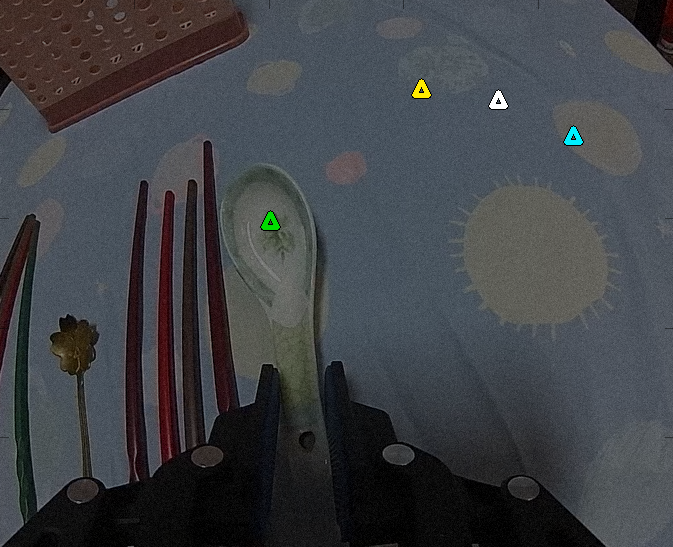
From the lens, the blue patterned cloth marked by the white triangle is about 18.3 cm away.
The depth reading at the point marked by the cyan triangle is 16.7 cm.
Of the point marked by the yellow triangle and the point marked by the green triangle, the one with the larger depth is the point marked by the yellow triangle.
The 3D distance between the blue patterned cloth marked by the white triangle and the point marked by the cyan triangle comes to 4.2 cm.
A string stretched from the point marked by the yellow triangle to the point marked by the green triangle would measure 11.1 cm.
